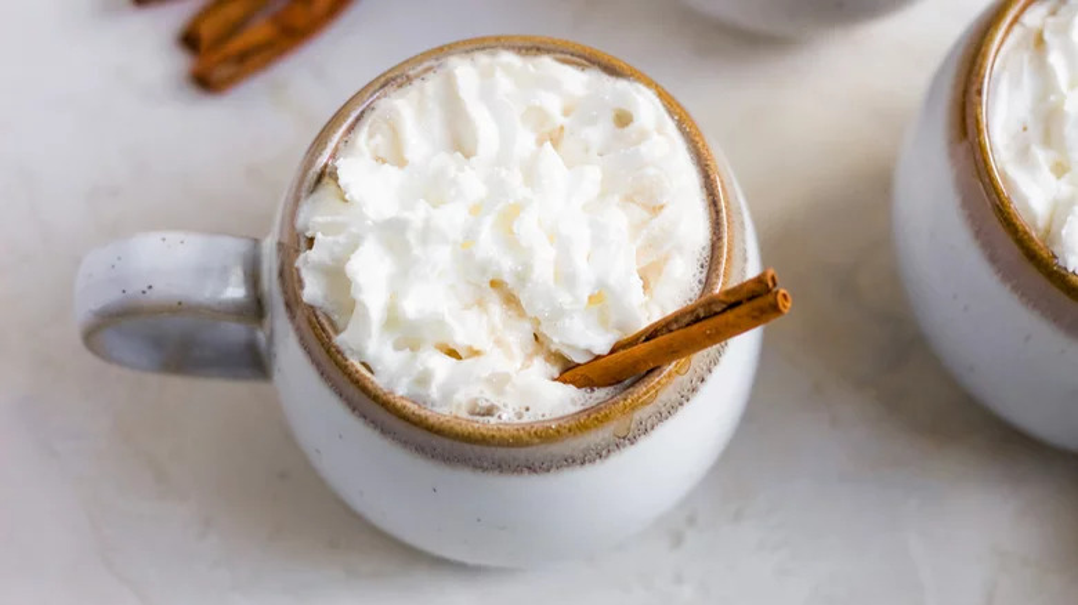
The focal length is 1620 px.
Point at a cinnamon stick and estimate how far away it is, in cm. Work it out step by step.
Pixel: (679, 341)
Opposite edges: (565, 383), (789, 300)
Size in pixels = sqrt((789 - 565)^2 + (383 - 300)^2) = 239 px
Physical size: about 4.5 cm
Depth = focal length * physical size / size in pixels = 1620 * 4.5 / 239 = 30.5 cm
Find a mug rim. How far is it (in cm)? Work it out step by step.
Pixel: (409, 408)
Opposite edges: (293, 325), (716, 167)
Size in pixels = sqrt((716 - 293)^2 + (325 - 167)^2) = 452 px
Physical size: about 9.1 cm
Depth = focal length * physical size / size in pixels = 1620 * 9.1 / 452 = 32.6 cm
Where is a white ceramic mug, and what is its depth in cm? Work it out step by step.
Pixel: (413, 439)
Opposite edges: (76, 290), (723, 445)
Size in pixels = sqrt((723 - 76)^2 + (445 - 290)^2) = 665 px
Physical size: about 13.6 cm
Depth = focal length * physical size / size in pixels = 1620 * 13.6 / 665 = 33.1 cm
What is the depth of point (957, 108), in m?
0.350
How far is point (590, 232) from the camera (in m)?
0.323
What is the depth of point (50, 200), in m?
0.434
